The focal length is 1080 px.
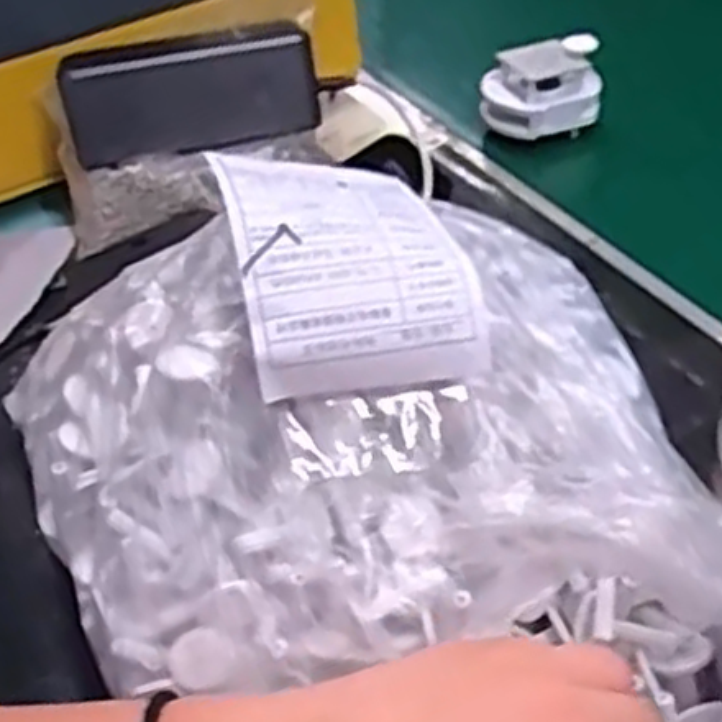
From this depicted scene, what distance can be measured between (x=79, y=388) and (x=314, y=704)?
0.157 metres

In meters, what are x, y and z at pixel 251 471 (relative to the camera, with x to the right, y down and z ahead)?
(-0.036, 0.037, 0.355)

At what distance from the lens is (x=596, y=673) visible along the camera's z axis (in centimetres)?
29.7

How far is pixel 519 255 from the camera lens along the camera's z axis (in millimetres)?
413

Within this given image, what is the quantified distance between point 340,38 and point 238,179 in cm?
35.7

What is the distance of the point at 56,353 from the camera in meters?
0.416

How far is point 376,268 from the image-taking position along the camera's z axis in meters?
0.344

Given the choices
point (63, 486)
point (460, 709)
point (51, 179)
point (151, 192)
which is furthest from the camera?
point (51, 179)

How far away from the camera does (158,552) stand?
0.336 m

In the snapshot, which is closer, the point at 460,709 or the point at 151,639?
the point at 460,709

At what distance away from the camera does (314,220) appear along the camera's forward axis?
35.4cm

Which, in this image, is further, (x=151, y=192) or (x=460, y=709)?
(x=151, y=192)

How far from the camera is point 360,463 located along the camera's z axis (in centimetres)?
33.5

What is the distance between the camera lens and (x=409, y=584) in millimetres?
332

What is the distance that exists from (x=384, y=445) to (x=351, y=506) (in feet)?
0.072

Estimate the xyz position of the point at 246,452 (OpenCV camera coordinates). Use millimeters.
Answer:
(-37, 30, 352)

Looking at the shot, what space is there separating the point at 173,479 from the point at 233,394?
3.3 centimetres

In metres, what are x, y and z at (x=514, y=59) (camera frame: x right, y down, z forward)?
(0.095, -0.183, 0.692)

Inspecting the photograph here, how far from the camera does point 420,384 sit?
0.344 meters

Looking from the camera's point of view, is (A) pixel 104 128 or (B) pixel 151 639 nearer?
(B) pixel 151 639

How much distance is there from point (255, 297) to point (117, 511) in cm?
8.1

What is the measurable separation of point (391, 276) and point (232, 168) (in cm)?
7.0

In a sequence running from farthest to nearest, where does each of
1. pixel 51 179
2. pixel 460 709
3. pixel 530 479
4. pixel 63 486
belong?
1. pixel 51 179
2. pixel 63 486
3. pixel 530 479
4. pixel 460 709
